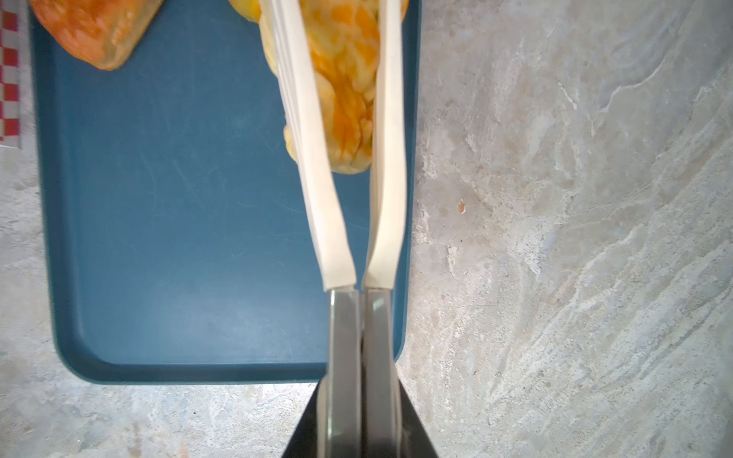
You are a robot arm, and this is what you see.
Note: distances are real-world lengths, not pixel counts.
<question>Can you measure pixel (528, 439) to pixel (318, 310)? Roughly is fine.</question>
<answer>Approx. 24 cm.</answer>
<question>From the camera, how far is pixel (452, 431)? Roughly is fine.</question>
<answer>Approx. 24 cm.</answer>
<question>For the log: distance between pixel (448, 229) and pixel (242, 45)? Roughly is fine.</question>
<answer>Approx. 21 cm.</answer>
<question>Please tell me the depth of pixel (448, 229) as seen from the camera. Roughly is fine.</question>
<answer>Approx. 22 cm.</answer>
<question>How far away from the viewer does pixel (242, 45) sit? Roughly is fine.</question>
<answer>Approx. 19 cm.</answer>
